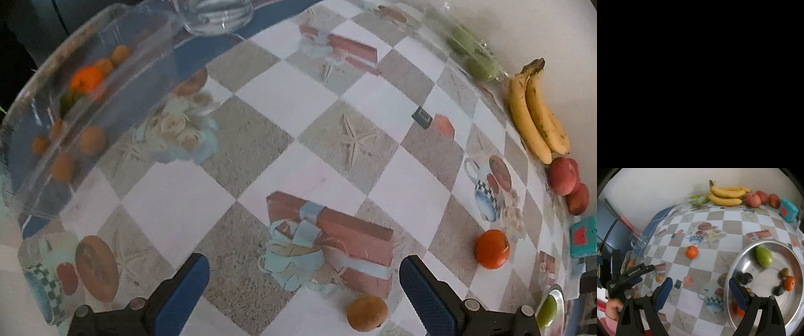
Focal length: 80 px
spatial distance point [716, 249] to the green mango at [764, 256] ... 13.1 cm.
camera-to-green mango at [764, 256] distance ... 13.0 cm.
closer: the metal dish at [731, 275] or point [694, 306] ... The metal dish at [731, 275].
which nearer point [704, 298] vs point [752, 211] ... Point [704, 298].
